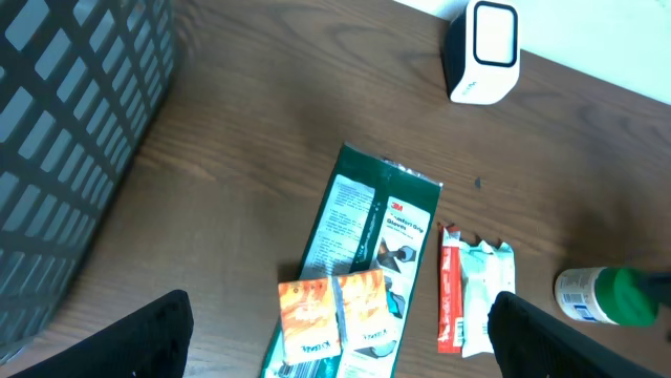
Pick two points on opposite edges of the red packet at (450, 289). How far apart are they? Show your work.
Real size ≈ 14.7 cm
Endpoints: (450, 227), (450, 352)
Size in the image = 352 - 227 = 125 px
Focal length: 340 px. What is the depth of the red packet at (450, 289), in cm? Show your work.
Depth = focal length · real size / size in the image = 340 · 14.7 / 125 = 40.0 cm
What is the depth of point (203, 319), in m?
0.342
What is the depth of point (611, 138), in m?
0.572
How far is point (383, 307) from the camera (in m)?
0.350
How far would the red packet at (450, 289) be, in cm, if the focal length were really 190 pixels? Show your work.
Depth = focal length · real size / size in the image = 190 · 14.7 / 125 = 22.3 cm
